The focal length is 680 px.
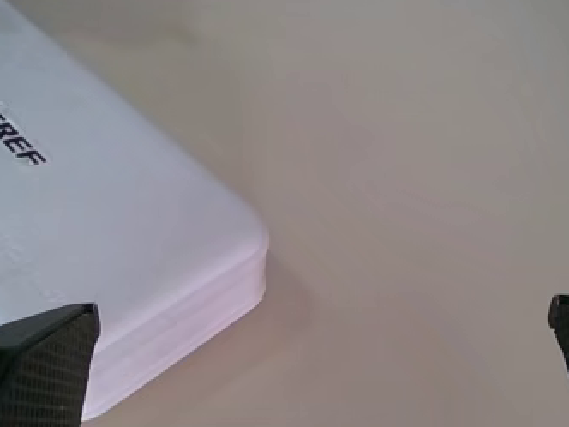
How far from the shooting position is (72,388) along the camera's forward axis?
0.297 ft

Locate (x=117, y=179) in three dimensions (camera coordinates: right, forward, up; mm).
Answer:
(-44, 178, 9)

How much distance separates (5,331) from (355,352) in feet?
0.394

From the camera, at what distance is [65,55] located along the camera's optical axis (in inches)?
8.47

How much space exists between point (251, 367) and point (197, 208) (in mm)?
46

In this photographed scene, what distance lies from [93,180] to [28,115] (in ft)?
0.110

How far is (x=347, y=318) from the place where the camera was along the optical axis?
0.643 ft

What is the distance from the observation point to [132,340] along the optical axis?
0.152m

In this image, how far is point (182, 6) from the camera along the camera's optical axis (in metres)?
0.301

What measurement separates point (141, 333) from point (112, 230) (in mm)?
28

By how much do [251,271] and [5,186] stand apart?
0.066 metres

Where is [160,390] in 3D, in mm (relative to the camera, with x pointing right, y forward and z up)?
(-32, 174, -46)

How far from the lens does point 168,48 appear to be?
277 mm

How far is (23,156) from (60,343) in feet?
0.351

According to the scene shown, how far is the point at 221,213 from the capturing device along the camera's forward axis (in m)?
0.173

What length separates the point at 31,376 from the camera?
0.075 m

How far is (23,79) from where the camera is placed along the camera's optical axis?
203mm

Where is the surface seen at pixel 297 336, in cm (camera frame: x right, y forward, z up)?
(0.4, 19.0, -3.5)
